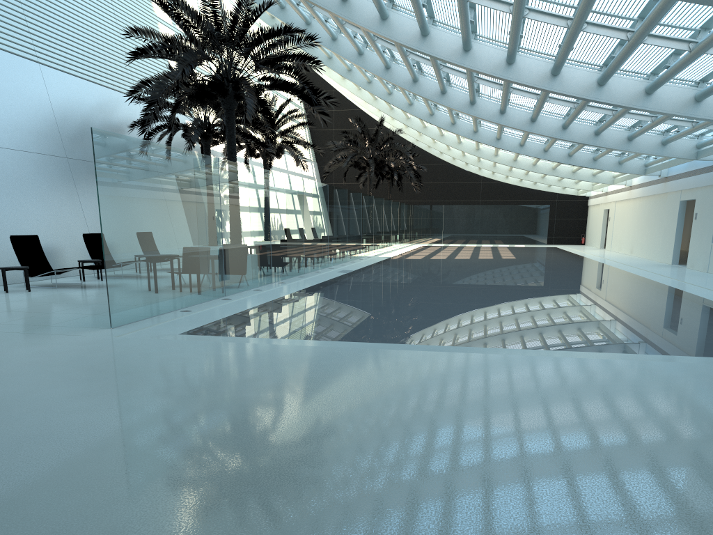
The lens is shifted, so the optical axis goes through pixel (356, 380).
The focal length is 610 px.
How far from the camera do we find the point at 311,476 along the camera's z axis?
11.9 feet

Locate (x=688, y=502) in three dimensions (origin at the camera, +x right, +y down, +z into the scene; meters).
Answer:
(1.80, 0.66, 3.29)

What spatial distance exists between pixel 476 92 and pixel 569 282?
23.0ft

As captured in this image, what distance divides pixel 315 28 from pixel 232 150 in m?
6.93

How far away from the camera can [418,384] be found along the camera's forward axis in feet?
18.6

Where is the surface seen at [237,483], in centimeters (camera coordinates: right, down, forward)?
(-69, 60, 350)

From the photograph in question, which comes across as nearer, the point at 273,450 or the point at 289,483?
the point at 289,483

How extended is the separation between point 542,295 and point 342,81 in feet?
73.5

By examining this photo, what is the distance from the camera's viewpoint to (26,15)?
653 inches

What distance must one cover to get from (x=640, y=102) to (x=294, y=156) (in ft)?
52.1

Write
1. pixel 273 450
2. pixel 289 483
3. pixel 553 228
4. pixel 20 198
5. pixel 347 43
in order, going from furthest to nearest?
pixel 553 228 > pixel 347 43 > pixel 20 198 > pixel 273 450 > pixel 289 483

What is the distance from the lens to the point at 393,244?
34395 millimetres

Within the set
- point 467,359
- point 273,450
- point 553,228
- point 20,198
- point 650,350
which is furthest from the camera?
point 553,228

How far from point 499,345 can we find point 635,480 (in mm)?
4252

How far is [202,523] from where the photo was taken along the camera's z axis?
9.98 ft

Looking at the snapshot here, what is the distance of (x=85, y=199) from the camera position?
1776 cm

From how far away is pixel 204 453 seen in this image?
3.95 metres

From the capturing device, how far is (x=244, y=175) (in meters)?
12.9

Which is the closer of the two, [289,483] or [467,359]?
[289,483]

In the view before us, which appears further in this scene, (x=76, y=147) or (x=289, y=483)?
(x=76, y=147)

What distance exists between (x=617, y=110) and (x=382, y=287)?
750 cm

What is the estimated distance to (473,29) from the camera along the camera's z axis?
41.4 ft

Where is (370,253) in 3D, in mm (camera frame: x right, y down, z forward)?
(653, -5792, 27786)
